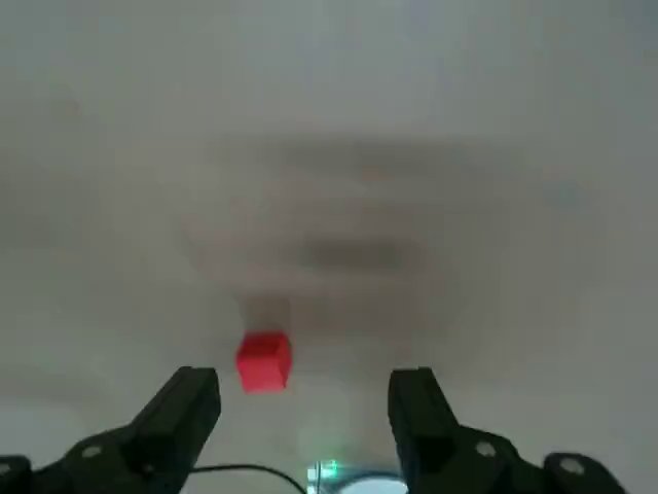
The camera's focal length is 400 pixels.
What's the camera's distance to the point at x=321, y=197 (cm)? About 40.3 cm.
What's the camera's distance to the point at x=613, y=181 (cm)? About 37.6 cm.
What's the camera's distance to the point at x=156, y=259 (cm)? About 44.9 cm.
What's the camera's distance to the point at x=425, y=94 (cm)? About 35.5 cm.
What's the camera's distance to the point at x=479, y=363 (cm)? About 47.7 cm.
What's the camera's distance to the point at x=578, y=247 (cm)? About 40.6 cm.
